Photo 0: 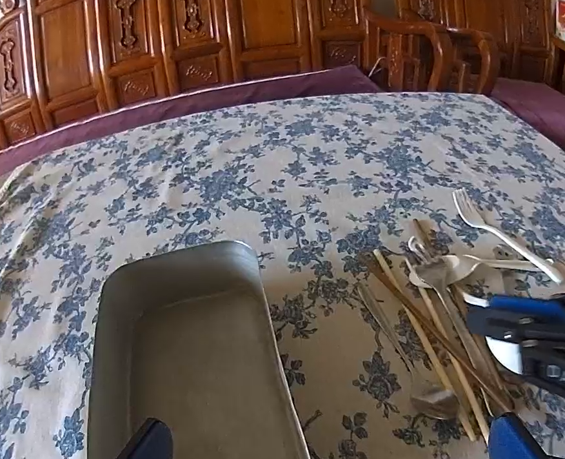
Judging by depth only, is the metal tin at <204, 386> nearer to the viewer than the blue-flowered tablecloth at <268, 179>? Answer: yes
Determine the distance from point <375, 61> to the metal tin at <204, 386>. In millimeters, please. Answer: 1256
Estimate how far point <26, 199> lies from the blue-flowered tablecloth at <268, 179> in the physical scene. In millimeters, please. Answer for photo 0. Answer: 405
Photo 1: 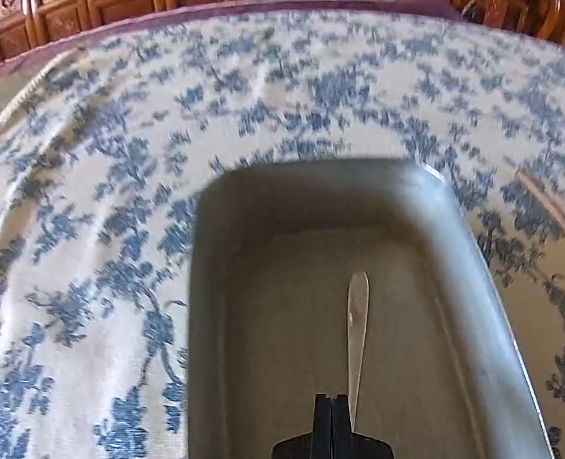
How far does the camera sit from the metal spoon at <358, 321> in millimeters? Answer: 194
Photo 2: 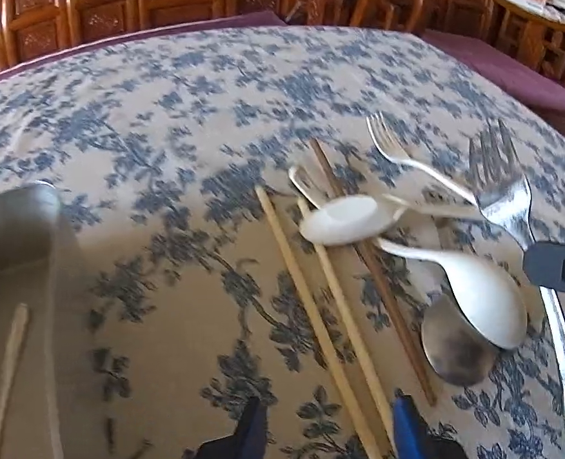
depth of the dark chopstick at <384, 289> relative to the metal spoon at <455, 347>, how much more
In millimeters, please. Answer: 29
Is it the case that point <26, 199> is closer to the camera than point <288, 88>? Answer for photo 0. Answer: yes
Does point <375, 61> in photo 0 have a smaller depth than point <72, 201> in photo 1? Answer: no
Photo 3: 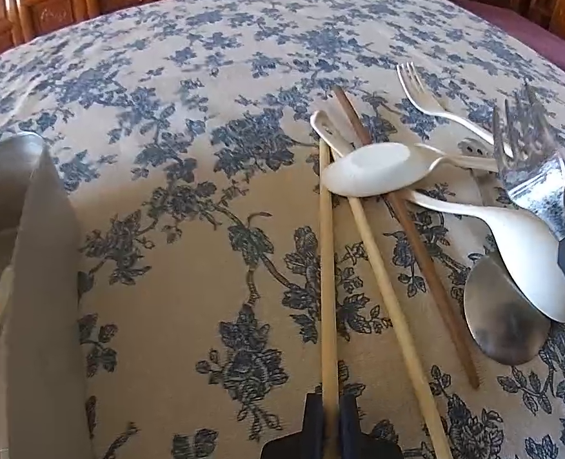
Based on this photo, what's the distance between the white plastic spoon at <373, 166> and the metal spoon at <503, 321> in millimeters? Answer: 93
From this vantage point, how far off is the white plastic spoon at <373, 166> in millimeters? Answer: 187
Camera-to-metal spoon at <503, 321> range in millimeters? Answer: 140
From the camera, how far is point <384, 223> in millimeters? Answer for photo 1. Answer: 228
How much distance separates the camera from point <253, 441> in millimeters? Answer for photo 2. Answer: 93
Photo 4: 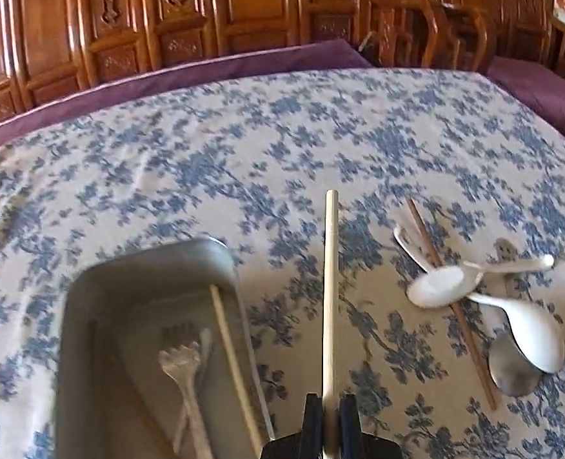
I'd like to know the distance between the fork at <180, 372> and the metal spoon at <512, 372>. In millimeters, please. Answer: 224
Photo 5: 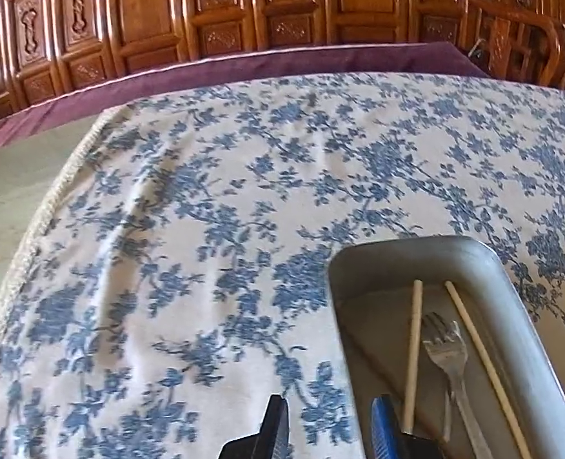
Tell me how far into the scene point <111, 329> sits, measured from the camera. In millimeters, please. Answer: 299
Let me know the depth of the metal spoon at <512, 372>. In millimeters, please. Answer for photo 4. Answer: 225
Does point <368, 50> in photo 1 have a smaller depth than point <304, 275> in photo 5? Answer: no
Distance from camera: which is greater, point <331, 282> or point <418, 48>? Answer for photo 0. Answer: point <418, 48>
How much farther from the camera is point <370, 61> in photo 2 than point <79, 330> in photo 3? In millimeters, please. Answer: 366
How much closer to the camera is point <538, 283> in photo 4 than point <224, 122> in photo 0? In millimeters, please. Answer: 373
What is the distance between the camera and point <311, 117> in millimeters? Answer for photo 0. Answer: 648
